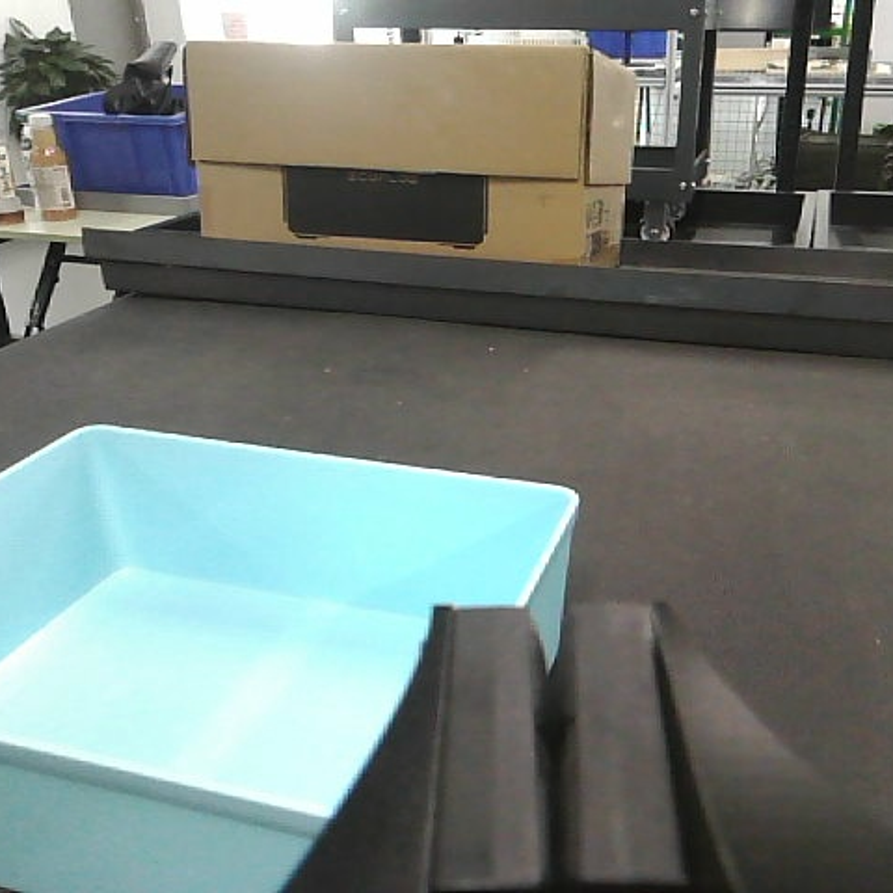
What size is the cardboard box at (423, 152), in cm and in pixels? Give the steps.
Physical size ≈ 50.7 cm
Opposite edges: (195, 150), (632, 155)
Apparent size = sqrt((632 - 195)^2 + (155 - 150)^2) = 437 px
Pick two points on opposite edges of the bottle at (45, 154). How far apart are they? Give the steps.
Physical size ≈ 18.8 cm
Opposite edges: (38, 113), (58, 219)
Apparent size = sqrt((58 - 38)^2 + (219 - 113)^2) = 108 px
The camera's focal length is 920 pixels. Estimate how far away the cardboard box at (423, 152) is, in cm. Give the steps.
Distance = focal length * physical size / apparent size = 920 * 50.7 / 437 = 106.7 cm
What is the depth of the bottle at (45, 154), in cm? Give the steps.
Distance = focal length * physical size / apparent size = 920 * 18.8 / 108 = 160.1 cm
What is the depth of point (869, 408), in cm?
81.9
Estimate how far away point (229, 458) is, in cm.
55.0
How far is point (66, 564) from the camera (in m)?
0.56
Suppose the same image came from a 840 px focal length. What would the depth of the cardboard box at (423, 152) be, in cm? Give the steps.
Distance = focal length * physical size / apparent size = 840 * 50.7 / 437 = 97.5 cm
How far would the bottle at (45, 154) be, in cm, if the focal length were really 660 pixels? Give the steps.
Distance = focal length * physical size / apparent size = 660 * 18.8 / 108 = 114.9 cm
